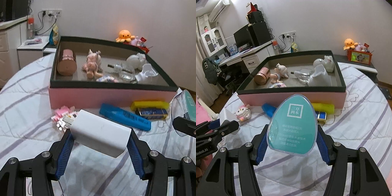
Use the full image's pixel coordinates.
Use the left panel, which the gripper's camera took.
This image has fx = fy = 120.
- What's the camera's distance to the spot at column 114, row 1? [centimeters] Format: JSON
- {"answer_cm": 97.2}
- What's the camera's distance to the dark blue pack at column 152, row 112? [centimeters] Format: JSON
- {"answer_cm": 22.5}
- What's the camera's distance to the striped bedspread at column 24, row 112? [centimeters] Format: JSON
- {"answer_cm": 17.1}
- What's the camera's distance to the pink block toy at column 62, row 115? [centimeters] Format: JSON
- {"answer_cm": 16.8}
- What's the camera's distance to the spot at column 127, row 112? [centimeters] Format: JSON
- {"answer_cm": 21.0}
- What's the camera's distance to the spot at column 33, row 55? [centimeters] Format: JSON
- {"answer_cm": 99.3}
